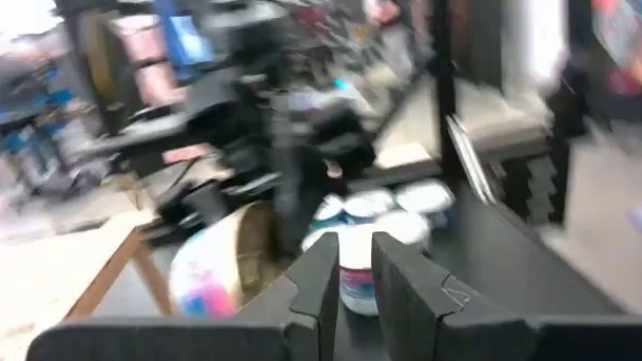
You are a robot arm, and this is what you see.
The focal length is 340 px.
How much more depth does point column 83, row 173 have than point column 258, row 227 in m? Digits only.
3.70
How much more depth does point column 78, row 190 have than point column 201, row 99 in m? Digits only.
3.55
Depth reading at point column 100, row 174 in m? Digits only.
3.99
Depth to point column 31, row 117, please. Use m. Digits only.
3.61
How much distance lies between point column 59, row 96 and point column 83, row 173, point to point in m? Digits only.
0.86
